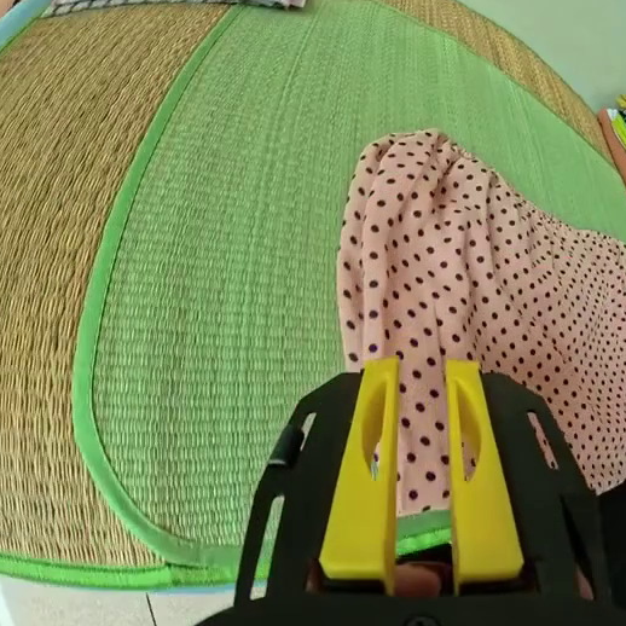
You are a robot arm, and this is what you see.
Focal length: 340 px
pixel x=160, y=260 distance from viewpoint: 317 mm
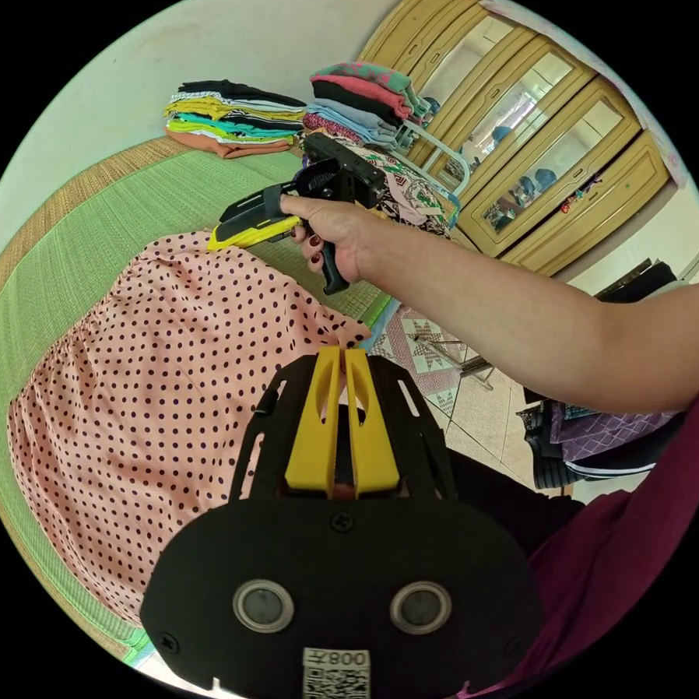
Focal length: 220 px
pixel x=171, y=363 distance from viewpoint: 253 mm
